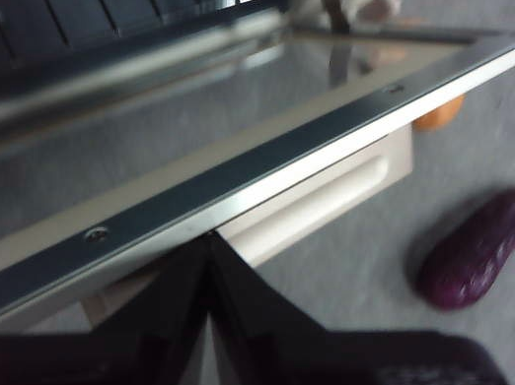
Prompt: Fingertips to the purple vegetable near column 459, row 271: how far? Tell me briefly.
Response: roughly 29.2 cm

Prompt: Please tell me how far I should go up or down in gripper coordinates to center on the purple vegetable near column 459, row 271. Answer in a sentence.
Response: Move 12.9 cm down.

